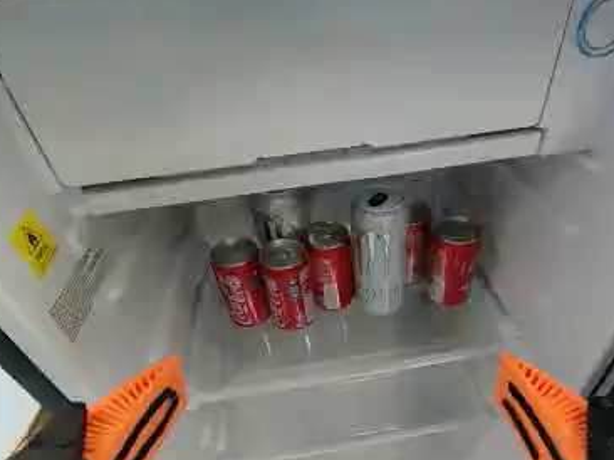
How much is the width of the tall silver can at (383,257) (inches)? Reply in plain English.
My estimate is 2.2 inches.
How much distance separates the camera from the shelf at (366,368) (inches)? Reply in plain English.
It's roughly 18.1 inches from the lens.
Kindly provide the distance between the shelf at (366,368) and the tall silver can at (383,257). I need it in inches. Reply in plain English.
It comes to 5.1 inches.
